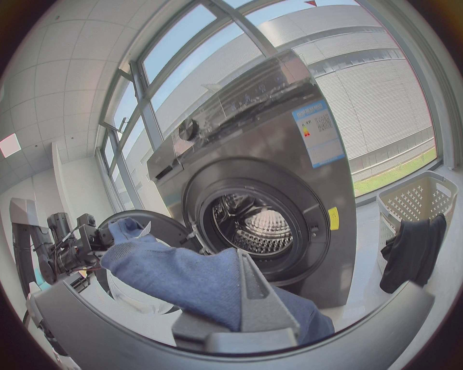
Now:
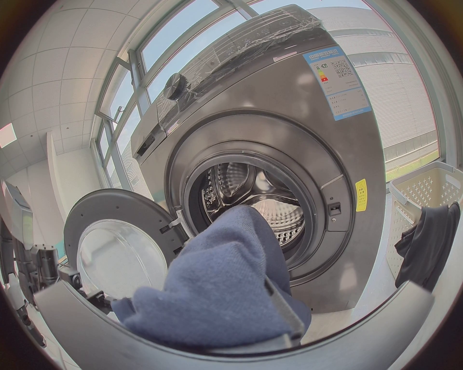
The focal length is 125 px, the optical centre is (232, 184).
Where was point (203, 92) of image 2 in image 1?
[212, 139]
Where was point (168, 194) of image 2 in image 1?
[185, 212]
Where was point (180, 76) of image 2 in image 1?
[192, 121]
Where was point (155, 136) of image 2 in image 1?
[172, 167]
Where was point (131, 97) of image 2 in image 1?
[135, 109]
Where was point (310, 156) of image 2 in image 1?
[293, 191]
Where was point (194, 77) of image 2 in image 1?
[205, 125]
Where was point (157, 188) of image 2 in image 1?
[175, 207]
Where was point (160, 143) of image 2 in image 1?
[178, 173]
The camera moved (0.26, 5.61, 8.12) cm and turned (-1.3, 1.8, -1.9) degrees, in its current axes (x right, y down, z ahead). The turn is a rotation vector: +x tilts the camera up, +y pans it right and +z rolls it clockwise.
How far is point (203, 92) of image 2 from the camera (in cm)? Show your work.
Same point in image 1: (212, 139)
Lens distortion: too large to triangulate
Depth by eye ~ 19.2 cm
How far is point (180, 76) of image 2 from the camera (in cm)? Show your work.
Same point in image 1: (192, 121)
Lens distortion: too large to triangulate
Depth by eye ~ 19.0 cm
